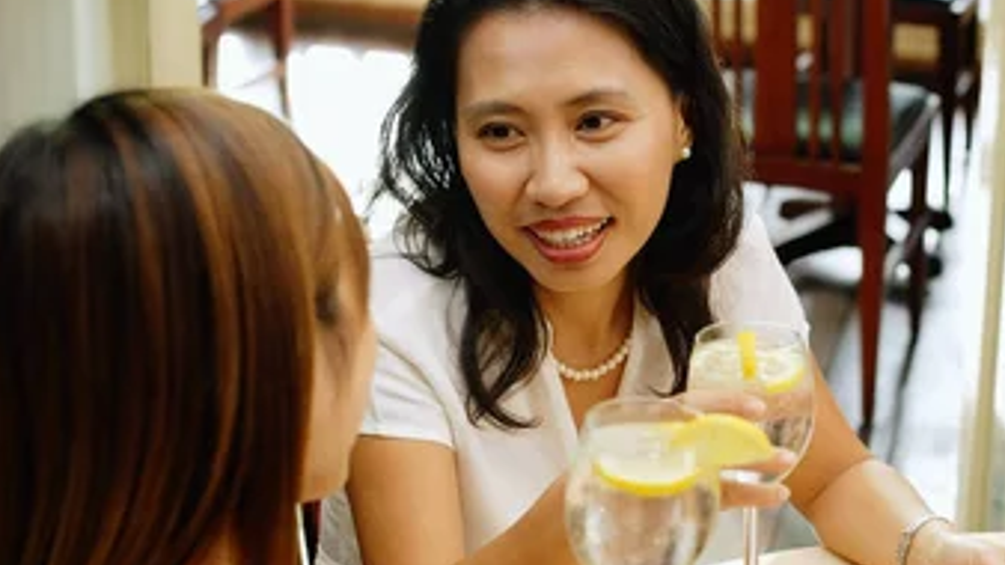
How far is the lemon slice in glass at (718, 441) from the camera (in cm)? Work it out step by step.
Edge pixels: (675, 440), (770, 440)
Physical span ~ 5.5 cm
Span in pixels = 770 - 675 = 95 px
Focal length ~ 2240 px
Depth = focal length * physical span / span in pixels = 2240 * 5.5 / 95 = 129.7 cm
